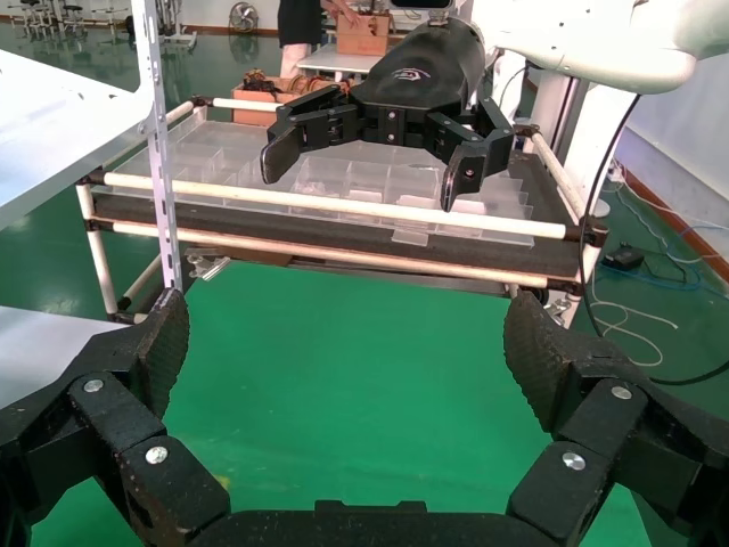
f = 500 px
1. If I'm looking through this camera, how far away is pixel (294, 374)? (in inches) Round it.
25 inches
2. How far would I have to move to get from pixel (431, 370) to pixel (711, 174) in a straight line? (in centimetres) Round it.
268 centimetres
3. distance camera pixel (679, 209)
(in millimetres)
2870 millimetres
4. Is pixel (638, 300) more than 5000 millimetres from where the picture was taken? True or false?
False
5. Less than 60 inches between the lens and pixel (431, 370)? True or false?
True
